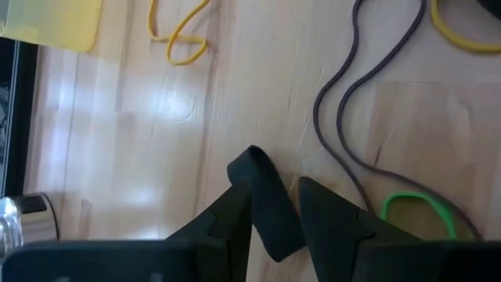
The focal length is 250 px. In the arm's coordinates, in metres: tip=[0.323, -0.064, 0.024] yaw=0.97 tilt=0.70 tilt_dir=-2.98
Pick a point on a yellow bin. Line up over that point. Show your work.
Yellow bin: pixel (52, 23)
Where the gripper would land: (291, 186)
Error right in the picture ≈ -0.216 m
Error up in the picture ≈ 0.144 m
Picture right, in the arm's axes = (cos(yaw), sin(yaw)) = (cos(0.97), sin(0.97)) = (0.565, 0.825)
Picture up, in the arm's axes = (-sin(yaw), cos(yaw)) = (-0.825, 0.565)
Move = error right × picture right + error up × picture up = -0.216 × (0.565, 0.825) + 0.144 × (-0.825, 0.565) = (-0.241, -0.097) m
New position = tip + move = (0.323, -0.064) + (-0.241, -0.097) = (0.082, -0.161) m
Distance to move = √((-0.241)² + (-0.097)²) = 0.260 m
Lined up before moving (within 0.02 m)? 0.260 ≥ 0.02, so no
